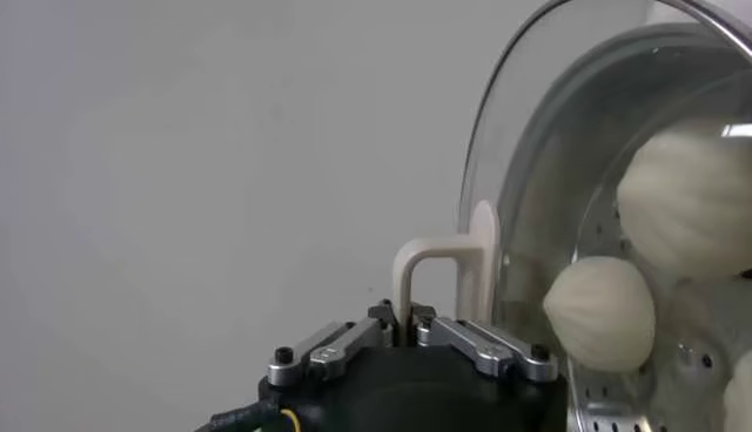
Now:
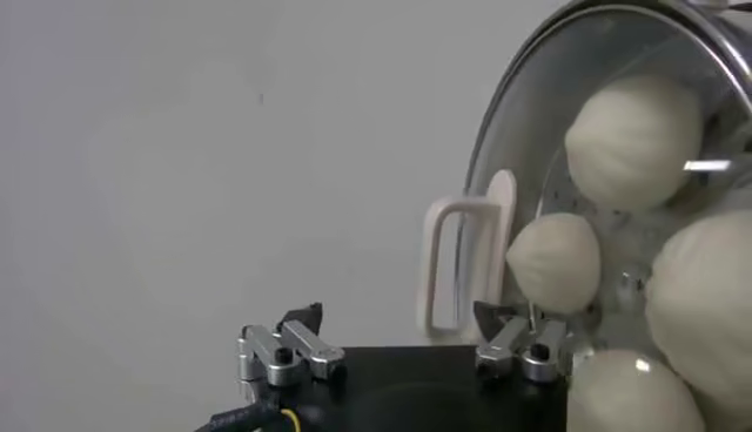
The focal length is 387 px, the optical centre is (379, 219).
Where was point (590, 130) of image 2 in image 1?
[648, 186]
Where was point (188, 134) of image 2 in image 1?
[210, 155]
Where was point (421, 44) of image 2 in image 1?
[448, 53]
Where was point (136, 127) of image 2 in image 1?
[159, 149]
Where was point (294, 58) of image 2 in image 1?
[314, 73]
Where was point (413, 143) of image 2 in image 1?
[440, 159]
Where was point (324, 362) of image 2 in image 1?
on the gripper
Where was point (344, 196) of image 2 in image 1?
[369, 216]
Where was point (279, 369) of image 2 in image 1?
on the gripper
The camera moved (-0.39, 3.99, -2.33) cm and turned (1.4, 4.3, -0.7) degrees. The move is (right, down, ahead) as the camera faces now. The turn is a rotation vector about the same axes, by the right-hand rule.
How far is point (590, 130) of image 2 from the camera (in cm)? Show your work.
Same point in image 1: (648, 186)
Lens distortion: small
Without the rotation = (648, 186) rotated by (-1.4, -4.3, 0.7) degrees = (607, 200)
Shift in y = 200 - 130 = 70 px
Pixels from centre = 200 - 219 = -19 px
Depth = (focal length · move down - pixels from centre · move ahead) / shift = (387 · 3.99 - (-19) · (-2.33)) / 70 = (1544.13 - 44.27) / 70 = 1499.86 / 70 = 21.4 cm
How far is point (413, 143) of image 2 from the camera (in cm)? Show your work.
Same point in image 1: (440, 159)
Lens distortion: small
Without the rotation = (440, 159) rotated by (-1.4, -4.3, 0.7) degrees = (411, 170)
Shift in y = 170 - 143 = 27 px
Pixels from centre = 170 - 219 = -49 px
Depth = (focal length · move down - pixels from centre · move ahead) / shift = (387 · 3.99 - (-49) · (-2.33)) / 27 = (1544.13 - 114.17) / 27 = 1429.96 / 27 = 53.0 cm
